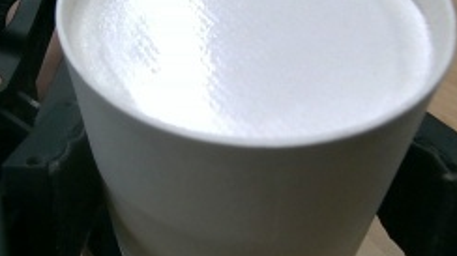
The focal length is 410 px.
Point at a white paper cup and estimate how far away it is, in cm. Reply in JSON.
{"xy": [255, 17], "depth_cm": 6.4}
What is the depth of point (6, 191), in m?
0.07
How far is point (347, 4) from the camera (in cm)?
6.5
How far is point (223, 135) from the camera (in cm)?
4.9
